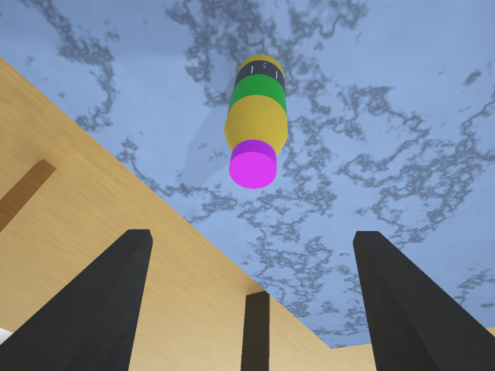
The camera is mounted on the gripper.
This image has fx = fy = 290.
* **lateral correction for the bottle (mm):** right 3
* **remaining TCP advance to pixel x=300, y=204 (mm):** 215
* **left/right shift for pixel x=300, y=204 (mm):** right 69
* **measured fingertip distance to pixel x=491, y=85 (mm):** 306
